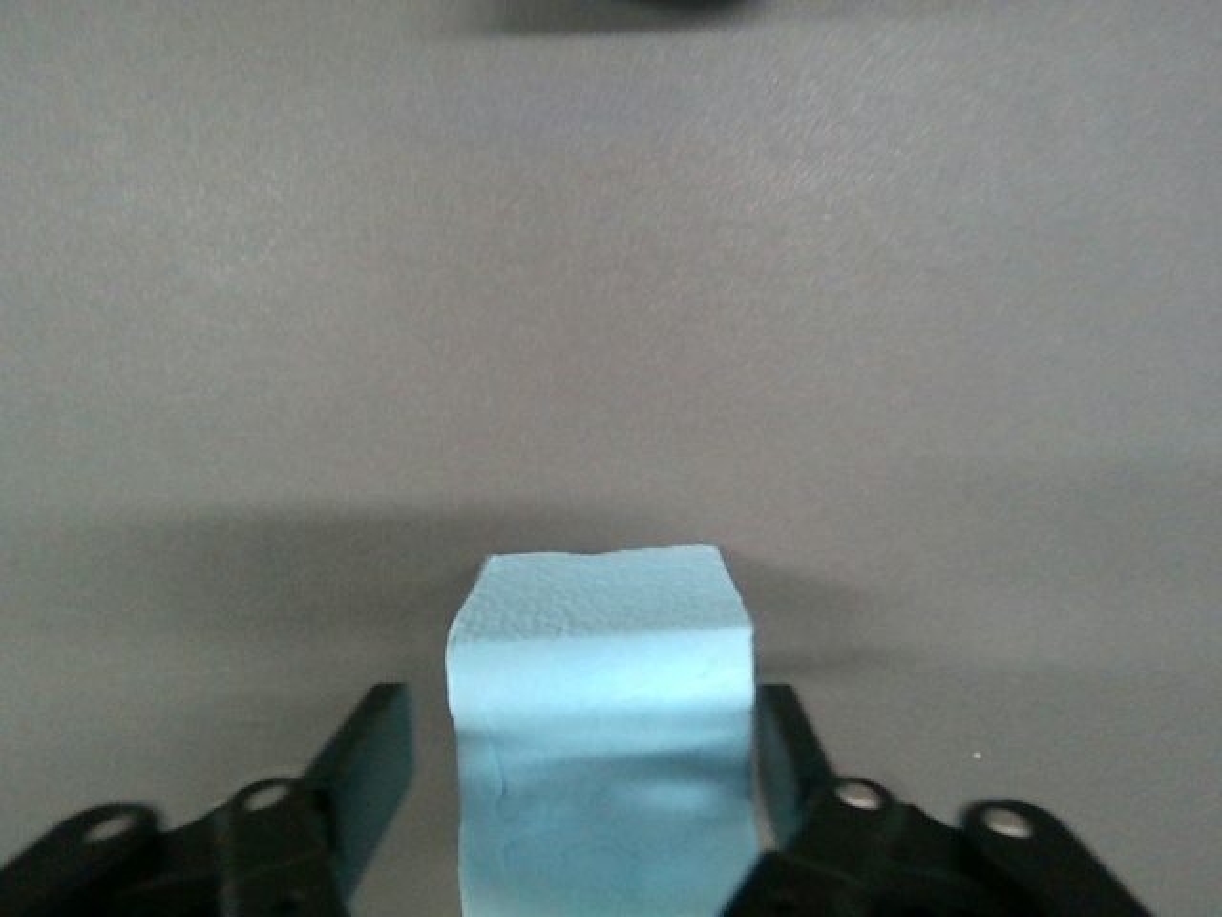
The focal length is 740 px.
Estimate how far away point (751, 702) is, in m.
0.139
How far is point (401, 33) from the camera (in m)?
0.179
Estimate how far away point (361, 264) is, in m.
0.186
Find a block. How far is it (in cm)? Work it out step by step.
Position in the image: (600, 673)
Endpoints: (456, 737), (750, 730)
Apparent size = √((750 − 456)² + (737 − 730)²) = 294 px
Actual size ≈ 5.5 cm
Depth = focal length × actual size / apparent size = 740 × 5.5 / 294 = 13.8 cm
